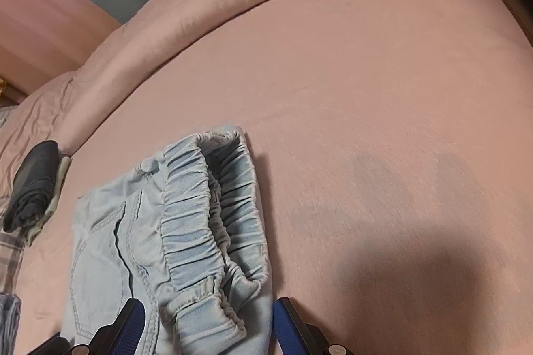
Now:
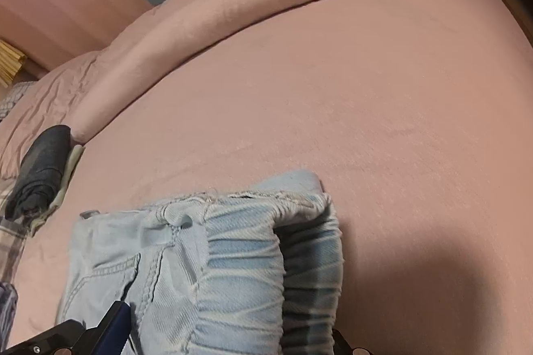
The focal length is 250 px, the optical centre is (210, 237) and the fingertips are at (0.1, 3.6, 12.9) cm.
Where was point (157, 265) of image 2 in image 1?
[138, 199]
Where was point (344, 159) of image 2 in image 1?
[260, 115]
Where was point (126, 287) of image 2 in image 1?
[117, 224]
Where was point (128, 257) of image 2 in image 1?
[117, 207]
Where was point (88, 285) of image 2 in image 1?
[89, 241]
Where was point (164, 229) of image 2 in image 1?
[141, 180]
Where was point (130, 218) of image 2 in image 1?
[118, 179]
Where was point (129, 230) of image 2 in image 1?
[118, 189]
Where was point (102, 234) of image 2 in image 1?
[98, 198]
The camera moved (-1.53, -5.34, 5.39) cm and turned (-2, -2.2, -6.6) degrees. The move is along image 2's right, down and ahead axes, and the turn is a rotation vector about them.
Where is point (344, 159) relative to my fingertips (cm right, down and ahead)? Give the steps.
Match in image 1: (260, 115)
Lens distortion: too large to triangulate
Depth ≈ 11.6 cm
Right of the camera ≈ 7.2 cm
Down from the camera ≈ -4.2 cm
From the fingertips = (right, down, depth) − fingertips = (7.2, -4.2, 11.6) − (0.1, 3.6, 12.9) = (7.1, -7.8, -1.3) cm
Between the fingers? no
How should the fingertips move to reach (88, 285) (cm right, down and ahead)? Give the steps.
Match in image 1: (89, 241)
Lens distortion: too large to triangulate
Depth ≈ 16.5 cm
Right of the camera ≈ -8.9 cm
Down from the camera ≈ 3.5 cm
From the fingertips = (right, down, depth) − fingertips = (-8.9, 3.5, 16.5) − (0.1, 3.6, 12.9) = (-9.0, -0.1, 3.6) cm
Between the fingers? no
